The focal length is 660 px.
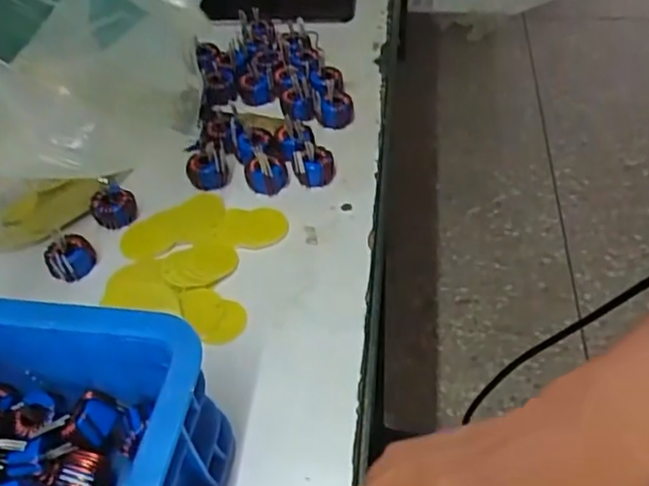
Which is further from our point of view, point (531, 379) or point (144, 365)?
point (531, 379)

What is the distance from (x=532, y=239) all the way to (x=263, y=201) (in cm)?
115.1

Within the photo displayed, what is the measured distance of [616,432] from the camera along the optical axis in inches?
9.40

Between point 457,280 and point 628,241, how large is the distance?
0.43 m

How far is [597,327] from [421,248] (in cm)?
38.6

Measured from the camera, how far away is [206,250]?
0.47 metres

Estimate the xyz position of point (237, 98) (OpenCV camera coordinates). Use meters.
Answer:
(-0.078, -0.131, 0.599)

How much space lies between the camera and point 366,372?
41.1 cm

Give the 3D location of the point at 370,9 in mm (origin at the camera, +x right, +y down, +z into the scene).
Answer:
(57, -288, 814)

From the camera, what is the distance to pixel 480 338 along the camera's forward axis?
4.347 feet

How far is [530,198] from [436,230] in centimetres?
28.3

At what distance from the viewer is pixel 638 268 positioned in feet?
4.77

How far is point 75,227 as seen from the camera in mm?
502

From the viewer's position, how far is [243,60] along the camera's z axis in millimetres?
609

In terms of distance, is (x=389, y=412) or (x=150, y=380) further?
(x=389, y=412)

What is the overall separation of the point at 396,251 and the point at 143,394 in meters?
1.05

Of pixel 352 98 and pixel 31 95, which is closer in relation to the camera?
pixel 31 95

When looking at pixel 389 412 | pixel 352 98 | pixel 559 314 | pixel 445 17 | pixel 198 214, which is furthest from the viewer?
pixel 445 17

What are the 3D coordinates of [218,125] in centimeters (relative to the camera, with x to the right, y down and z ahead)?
(-8.8, -9.7, 54.8)

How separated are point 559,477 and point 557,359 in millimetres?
1145

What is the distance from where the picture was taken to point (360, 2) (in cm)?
80.7

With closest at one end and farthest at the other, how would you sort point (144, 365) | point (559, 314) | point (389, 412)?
1. point (144, 365)
2. point (389, 412)
3. point (559, 314)

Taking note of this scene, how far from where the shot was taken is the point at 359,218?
0.49 m
